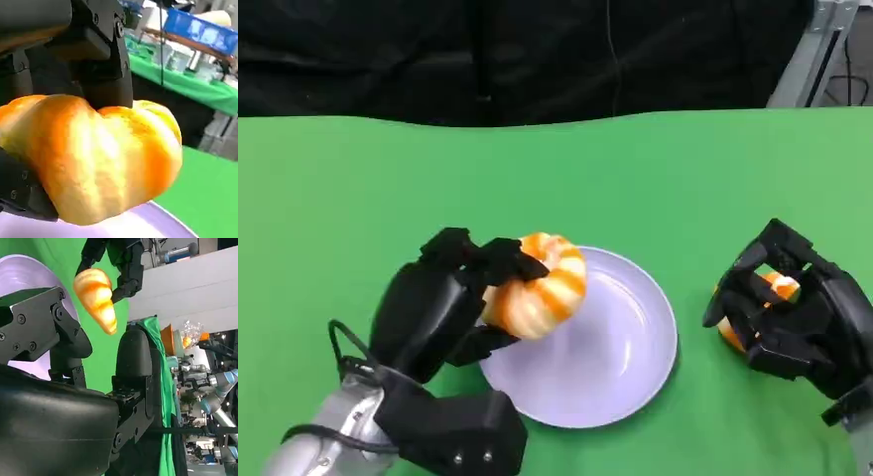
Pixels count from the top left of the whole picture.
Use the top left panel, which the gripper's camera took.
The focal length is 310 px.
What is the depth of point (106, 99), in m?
0.145
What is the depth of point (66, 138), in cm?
11.5
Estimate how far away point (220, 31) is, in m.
0.908
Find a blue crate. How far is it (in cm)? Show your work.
Location: (206, 30)
Edge pixels: (198, 43), (207, 21)
Size in the image = sqrt((207 - 198)**2 + (43 - 21)**2) = 24 px
Real size ~ 6.9 cm
Distance = focal length * real size / size in the image = 310 * 6.9 / 24 = 89.1 cm
